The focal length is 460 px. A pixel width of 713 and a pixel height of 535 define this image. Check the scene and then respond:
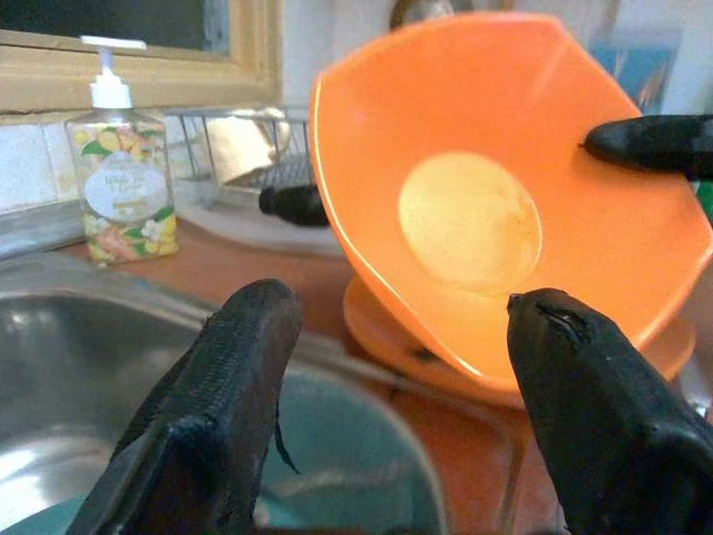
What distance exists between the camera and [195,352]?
0.070 meters

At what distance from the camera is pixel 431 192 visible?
0.864 feet

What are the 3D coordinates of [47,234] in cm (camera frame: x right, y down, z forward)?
(-28.6, -3.5, 40.7)

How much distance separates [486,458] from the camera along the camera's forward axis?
213 millimetres

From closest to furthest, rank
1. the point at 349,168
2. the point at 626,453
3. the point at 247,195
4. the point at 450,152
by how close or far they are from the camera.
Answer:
the point at 626,453
the point at 349,168
the point at 450,152
the point at 247,195

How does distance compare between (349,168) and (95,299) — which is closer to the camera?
(349,168)

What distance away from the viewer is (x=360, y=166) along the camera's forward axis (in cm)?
23.3

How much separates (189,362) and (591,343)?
63mm

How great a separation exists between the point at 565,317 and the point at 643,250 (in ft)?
0.643

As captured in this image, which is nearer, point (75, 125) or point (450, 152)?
point (450, 152)

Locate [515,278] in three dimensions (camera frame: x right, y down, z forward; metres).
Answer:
(0.089, 0.003, 0.256)

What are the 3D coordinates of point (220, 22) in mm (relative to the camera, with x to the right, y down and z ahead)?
(-201, -359, 637)

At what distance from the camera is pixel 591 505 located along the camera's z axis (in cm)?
6.6

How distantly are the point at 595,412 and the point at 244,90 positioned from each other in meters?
0.709

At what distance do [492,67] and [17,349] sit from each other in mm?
379

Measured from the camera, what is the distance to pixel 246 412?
6.6 cm

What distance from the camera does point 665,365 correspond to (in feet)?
0.859

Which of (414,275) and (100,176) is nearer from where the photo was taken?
(414,275)

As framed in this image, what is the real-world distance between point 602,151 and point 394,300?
0.534 feet

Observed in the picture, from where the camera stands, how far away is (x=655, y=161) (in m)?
0.240

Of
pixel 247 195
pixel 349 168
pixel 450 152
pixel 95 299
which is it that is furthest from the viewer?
pixel 247 195

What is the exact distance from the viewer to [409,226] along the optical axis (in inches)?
10.01

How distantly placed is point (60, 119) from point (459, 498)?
48.5 centimetres
